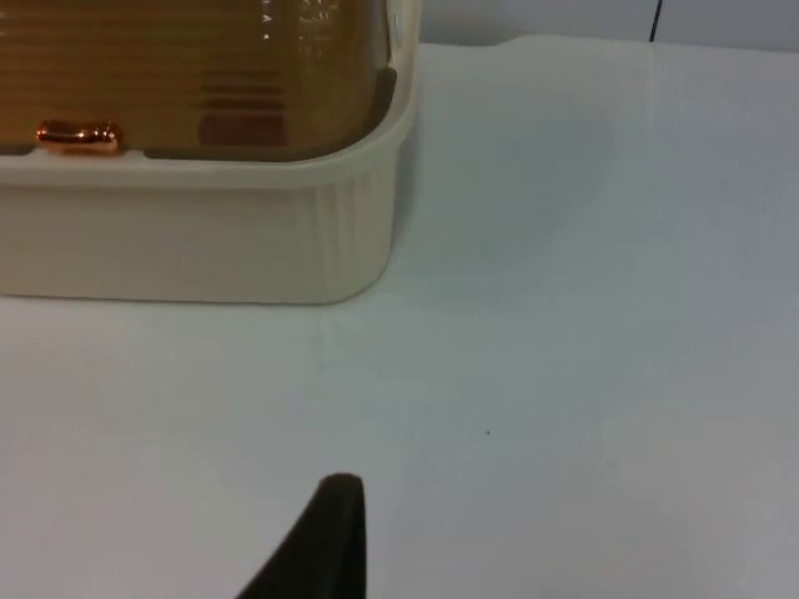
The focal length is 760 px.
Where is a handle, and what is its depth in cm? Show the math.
Location: (79, 136)
Endpoints: (35, 136), (120, 140)
Apparent size = √((120 − 35)² + (140 − 136)²) = 85 px
True size ≈ 4.4 cm
Distance from the camera = focal length × true size ÷ apparent size = 760 × 4.4 ÷ 85 = 39.3 cm
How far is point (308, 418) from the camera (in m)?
0.450
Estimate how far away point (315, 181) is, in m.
0.402
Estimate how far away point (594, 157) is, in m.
0.606
